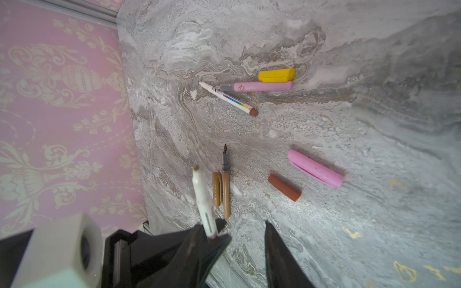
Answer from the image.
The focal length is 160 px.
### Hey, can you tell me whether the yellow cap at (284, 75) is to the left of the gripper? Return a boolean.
false

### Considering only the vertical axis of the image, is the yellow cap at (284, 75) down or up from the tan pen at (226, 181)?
up

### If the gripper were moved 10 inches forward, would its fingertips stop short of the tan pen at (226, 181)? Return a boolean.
false

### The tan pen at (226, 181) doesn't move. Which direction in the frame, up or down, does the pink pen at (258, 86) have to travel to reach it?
down

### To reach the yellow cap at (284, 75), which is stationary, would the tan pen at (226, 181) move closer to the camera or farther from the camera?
closer

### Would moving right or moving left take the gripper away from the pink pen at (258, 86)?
left

